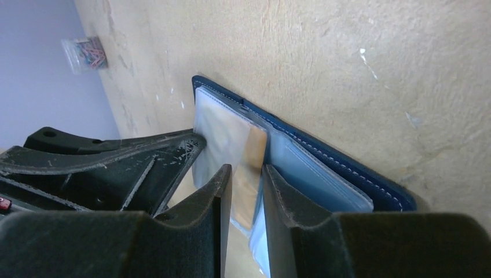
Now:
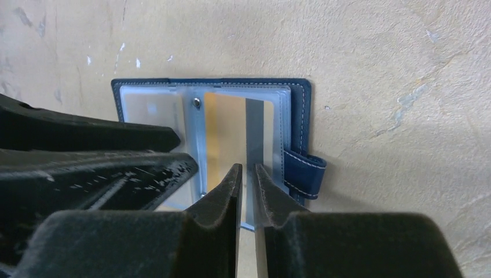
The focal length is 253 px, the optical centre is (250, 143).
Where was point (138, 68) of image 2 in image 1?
[183, 108]
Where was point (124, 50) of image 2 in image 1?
[173, 93]
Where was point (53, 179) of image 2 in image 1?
moved
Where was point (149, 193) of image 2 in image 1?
moved
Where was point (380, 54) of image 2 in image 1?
[359, 131]
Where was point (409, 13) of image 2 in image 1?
[382, 90]
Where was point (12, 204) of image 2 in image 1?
moved
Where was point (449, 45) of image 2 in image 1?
[433, 134]
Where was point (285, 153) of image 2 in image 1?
moved
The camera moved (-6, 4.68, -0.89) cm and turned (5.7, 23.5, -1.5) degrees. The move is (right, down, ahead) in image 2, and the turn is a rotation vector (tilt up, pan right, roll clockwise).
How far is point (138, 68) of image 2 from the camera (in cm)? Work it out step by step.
Same point in image 1: (183, 108)
Lens distortion: small
With the camera's turn undone = (183, 108) rotated by (-5.7, -23.5, 1.5) degrees = (52, 125)
Shift in x = 52 - 138 = -86 px
Pixels from centre = 52 - 250 = -198 px
Depth = (focal length × move right - pixels from centre × move ahead) / shift = (253 × (-6) - (-198) × (-0.89)) / (-86) = (-1518 - 176.22) / (-86) = -1694.22 / (-86) = 19.7 cm
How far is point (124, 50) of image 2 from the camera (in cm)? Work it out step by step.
Same point in image 1: (173, 93)
Lens distortion: small
With the camera's turn undone = (173, 93) rotated by (-5.7, -23.5, 1.5) degrees = (39, 106)
Shift in x = 39 - 124 = -85 px
Pixels from centre = 39 - 250 = -211 px
Depth = (focal length × move right - pixels from centre × move ahead) / shift = (253 × (-6) - (-211) × (-0.89)) / (-85) = (-1518 - 187.79) / (-85) = -1705.79 / (-85) = 20.1 cm
